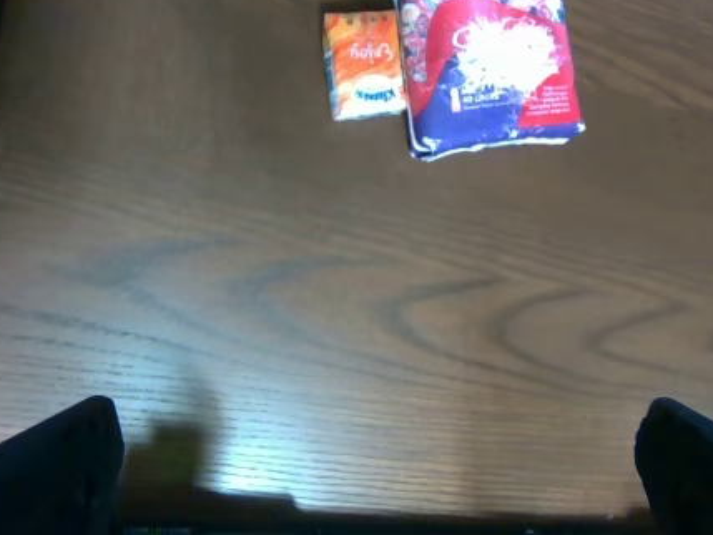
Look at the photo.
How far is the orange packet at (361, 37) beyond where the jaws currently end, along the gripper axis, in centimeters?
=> 34.2 centimeters from the fingertips.
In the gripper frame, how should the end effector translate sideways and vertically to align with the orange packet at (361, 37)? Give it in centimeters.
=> To center the orange packet at (361, 37) on the tool axis, the gripper moves 1.1 centimeters left and 3.0 centimeters up.
